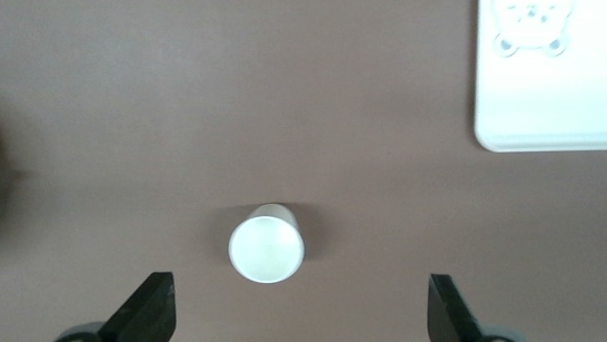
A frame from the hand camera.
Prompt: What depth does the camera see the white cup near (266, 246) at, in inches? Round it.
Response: 19 inches

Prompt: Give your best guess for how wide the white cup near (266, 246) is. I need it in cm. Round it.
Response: 8 centimeters

